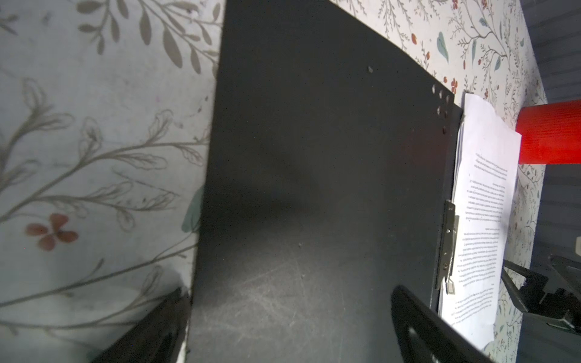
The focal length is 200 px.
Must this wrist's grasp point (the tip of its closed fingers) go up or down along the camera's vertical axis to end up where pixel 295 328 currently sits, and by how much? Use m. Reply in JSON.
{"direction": "down", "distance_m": 0.035}

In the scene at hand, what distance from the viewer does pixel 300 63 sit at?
4.69 inches

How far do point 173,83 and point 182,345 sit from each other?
110mm

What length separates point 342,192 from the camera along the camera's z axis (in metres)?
0.141

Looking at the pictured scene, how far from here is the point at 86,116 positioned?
0.245 feet

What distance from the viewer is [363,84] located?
0.148m

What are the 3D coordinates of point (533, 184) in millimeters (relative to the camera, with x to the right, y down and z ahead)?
(584, 7, 491)

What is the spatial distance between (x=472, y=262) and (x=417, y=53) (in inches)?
10.68

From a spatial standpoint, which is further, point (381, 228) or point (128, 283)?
point (381, 228)

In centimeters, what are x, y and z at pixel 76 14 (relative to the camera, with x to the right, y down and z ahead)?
(-7.6, -5.5, 7.2)

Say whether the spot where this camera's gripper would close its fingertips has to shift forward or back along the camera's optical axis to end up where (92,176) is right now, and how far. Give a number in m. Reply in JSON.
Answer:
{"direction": "back", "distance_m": 0.018}

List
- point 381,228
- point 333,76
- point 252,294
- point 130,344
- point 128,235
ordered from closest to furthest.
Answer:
point 130,344 < point 128,235 < point 252,294 < point 333,76 < point 381,228

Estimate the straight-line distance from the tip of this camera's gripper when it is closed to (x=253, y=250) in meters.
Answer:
0.030

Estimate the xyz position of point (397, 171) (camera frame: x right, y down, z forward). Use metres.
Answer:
(0.091, -0.008, 0.174)

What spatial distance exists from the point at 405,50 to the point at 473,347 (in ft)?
0.647

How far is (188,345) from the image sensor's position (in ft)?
0.311

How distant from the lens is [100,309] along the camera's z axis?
80mm

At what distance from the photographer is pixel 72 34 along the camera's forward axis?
7.2 cm

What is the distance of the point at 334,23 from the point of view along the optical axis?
0.433ft

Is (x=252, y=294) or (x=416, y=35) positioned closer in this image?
(x=252, y=294)

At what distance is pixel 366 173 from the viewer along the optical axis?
15.3 cm

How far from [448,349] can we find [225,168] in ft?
0.342

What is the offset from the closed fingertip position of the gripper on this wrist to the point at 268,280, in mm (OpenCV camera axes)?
(-12, 2, 22)

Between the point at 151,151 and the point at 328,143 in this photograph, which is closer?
the point at 151,151

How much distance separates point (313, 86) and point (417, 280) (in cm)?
20.0

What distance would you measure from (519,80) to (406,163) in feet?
1.305

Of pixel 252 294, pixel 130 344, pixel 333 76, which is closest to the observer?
pixel 130 344
